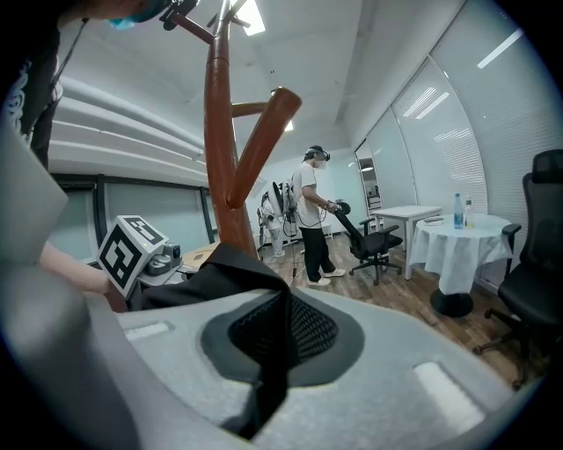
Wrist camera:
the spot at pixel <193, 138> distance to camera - 1.2 m.
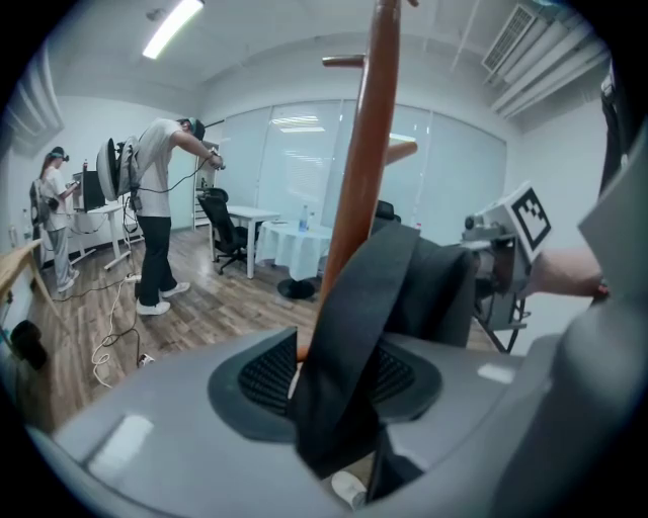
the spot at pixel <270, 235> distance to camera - 1.2 m.
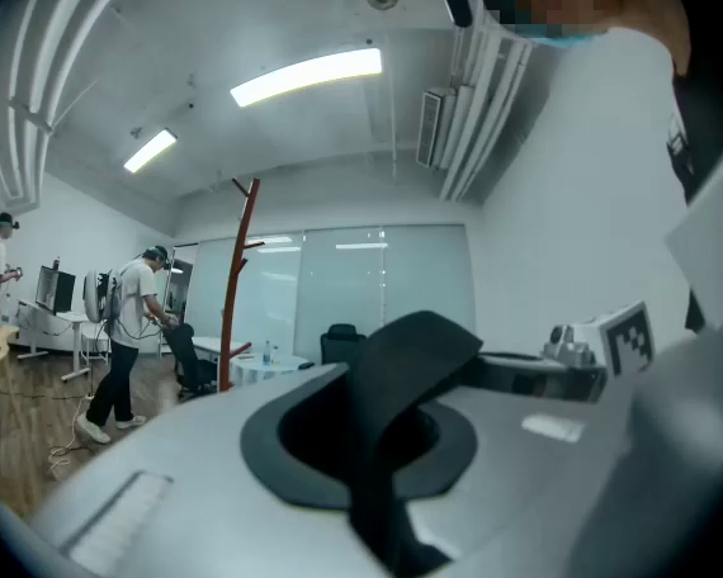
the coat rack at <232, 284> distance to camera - 0.6 m.
